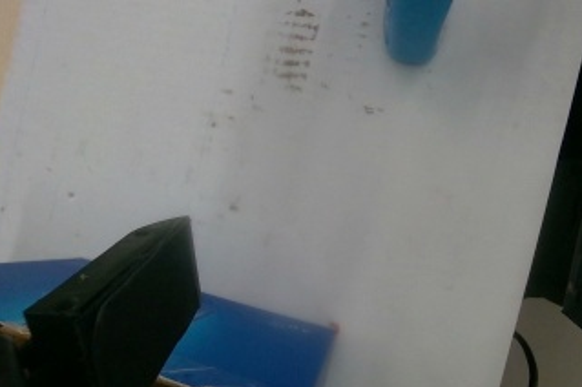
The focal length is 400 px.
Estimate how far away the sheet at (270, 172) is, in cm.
35.9
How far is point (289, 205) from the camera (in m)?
0.343
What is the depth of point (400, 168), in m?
0.335
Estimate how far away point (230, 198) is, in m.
0.347
